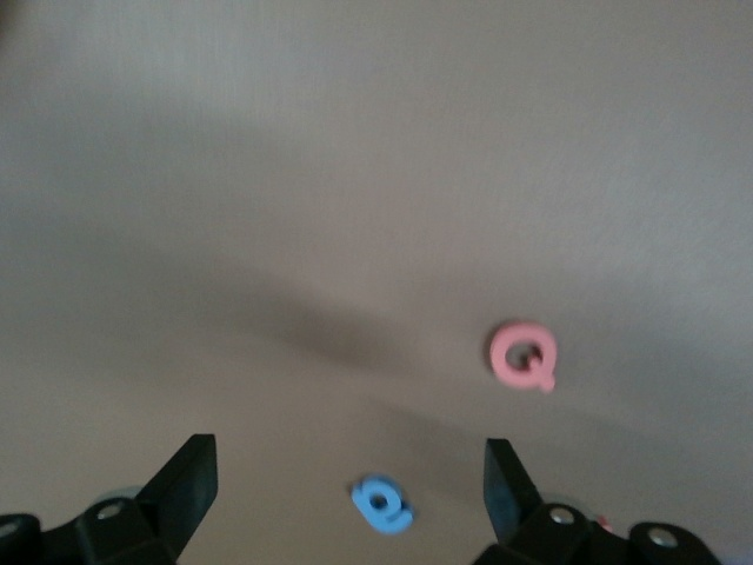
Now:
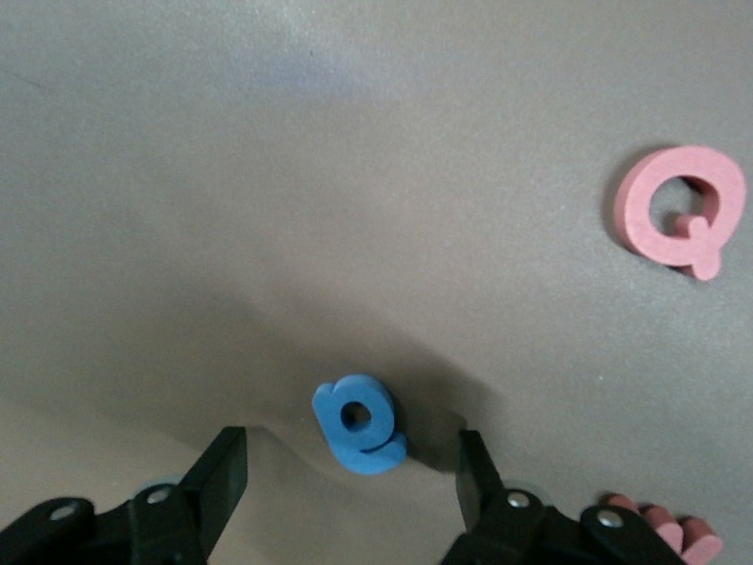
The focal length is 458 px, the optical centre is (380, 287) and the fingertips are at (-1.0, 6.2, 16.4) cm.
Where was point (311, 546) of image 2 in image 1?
out of view
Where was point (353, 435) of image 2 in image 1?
[379, 512]
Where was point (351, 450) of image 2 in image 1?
[380, 520]
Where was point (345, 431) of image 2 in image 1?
[374, 511]
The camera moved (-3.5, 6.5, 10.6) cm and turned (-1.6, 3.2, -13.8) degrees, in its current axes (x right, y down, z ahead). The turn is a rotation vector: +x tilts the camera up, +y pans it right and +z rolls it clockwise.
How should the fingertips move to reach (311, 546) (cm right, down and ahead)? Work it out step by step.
Same point in image 1: out of view, so can't triangulate
Depth ≈ 16.4 cm
Right of the camera = (x − centre x) × depth ÷ focal length = (311 − 380) × 16.4 ÷ 458 = -2.5 cm
Down from the camera = (y − centre y) × depth ÷ focal length = (546 − 287) × 16.4 ÷ 458 = 9.3 cm
Offset = (right, down, depth) − fingertips = (-2.5, 9.3, 16.4) − (-1.0, 6.2, 16.4) = (-1.5, 3.1, 0.0) cm
Between the fingers? no
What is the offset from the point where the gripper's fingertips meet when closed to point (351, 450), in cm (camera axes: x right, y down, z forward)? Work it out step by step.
Same point in image 1: (380, 520)
Lens distortion: small
Corrected for the turn = (380, 520) rotated by (1.6, -3.2, 13.8) degrees = (301, 496)
Shift in x = 301 − 351 = -50 px
Pixels from centre = 301 − 380 = -79 px
Depth = (focal length × move right − pixels from centre × move ahead) ÷ shift = (458 × (-3.5) − (-79) × 10.6) ÷ (-50) = (-1603 − (-837.4)) ÷ (-50) = -765.6 ÷ (-50) = 15.3 cm
Right of the camera = (x − centre x) × depth ÷ focal length = (351 − 380) × 15.3 ÷ 458 = -1.0 cm
Down from the camera = (y − centre y) × depth ÷ focal length = (450 − 287) × 15.3 ÷ 458 = 5.4 cm
Offset = (right, down, depth) − fingertips = (-1.0, 5.4, 15.3) − (-1.0, 6.2, 16.4) = (0.0, -0.8, -1.1) cm
Between the fingers? yes
